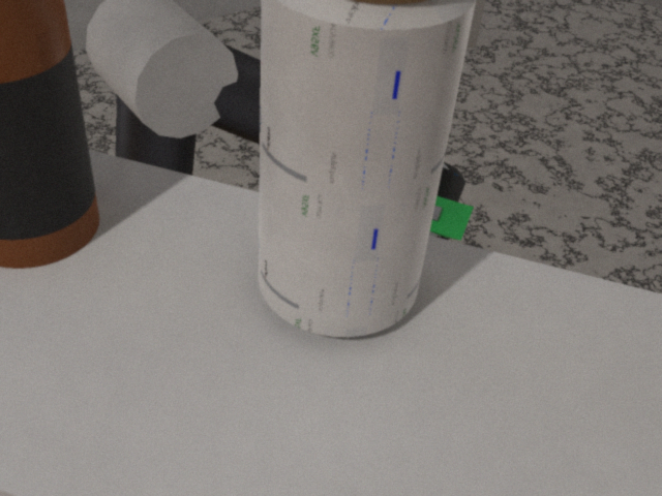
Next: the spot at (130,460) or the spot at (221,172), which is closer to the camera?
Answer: the spot at (130,460)
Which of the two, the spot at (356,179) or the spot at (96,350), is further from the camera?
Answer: the spot at (96,350)
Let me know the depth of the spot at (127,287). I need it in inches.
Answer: 12.0 in
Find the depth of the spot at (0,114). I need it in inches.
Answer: 10.3 in
